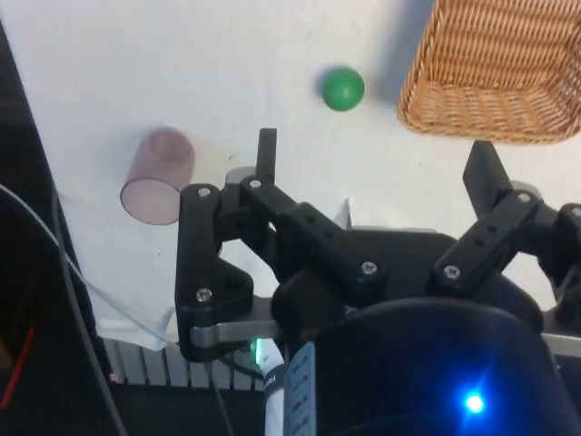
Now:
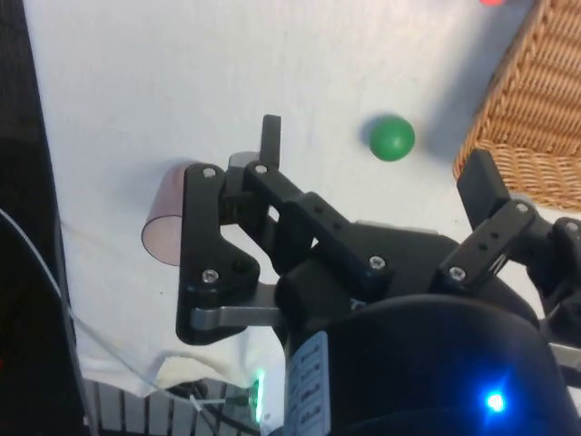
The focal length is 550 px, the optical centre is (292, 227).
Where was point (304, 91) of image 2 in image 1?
[256, 51]
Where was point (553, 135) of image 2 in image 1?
[496, 71]
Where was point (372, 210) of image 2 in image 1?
[339, 159]
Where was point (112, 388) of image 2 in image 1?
[130, 344]
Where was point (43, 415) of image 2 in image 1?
[75, 376]
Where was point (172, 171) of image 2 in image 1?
[148, 137]
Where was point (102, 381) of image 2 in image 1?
[120, 339]
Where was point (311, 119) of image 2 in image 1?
[268, 77]
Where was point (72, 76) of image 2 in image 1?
[45, 58]
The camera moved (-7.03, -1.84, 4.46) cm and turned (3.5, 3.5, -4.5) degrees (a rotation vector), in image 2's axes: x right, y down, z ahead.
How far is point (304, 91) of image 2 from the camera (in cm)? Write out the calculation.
Same point in image 1: (256, 51)
Lens distortion: small
Corrected for the turn = (256, 51) rotated by (-3.5, -3.5, 4.5) degrees = (236, 83)
Shift in x = 236 - 304 = -68 px
Pixels from centre = 236 - 292 = -56 px
Depth = (focal length * move right - pixels from centre * move ahead) / shift = (550 * (-7.03) - (-56) * 4.46) / (-68) = (-3866.5 - (-249.76)) / (-68) = -3616.74 / (-68) = 53.2 cm
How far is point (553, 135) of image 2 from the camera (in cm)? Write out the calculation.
Same point in image 1: (496, 71)
Lens distortion: small
Corrected for the turn = (496, 71) rotated by (-3.5, -3.5, 4.5) degrees = (466, 124)
Shift in x = 466 - 553 = -87 px
Pixels from centre = 466 - 292 = 174 px
Depth = (focal length * move right - pixels from centre * move ahead) / shift = (550 * (-7.03) - 174 * 4.46) / (-87) = (-3866.5 - 776.04) / (-87) = -4642.54 / (-87) = 53.4 cm
